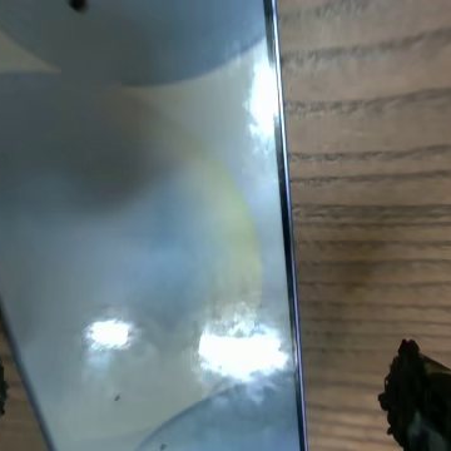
Is the phone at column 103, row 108 right of the gripper or left of it?
Answer: left
Along the viewing direction, how far away is the phone (centimeters)?
Answer: approximately 8.7 cm
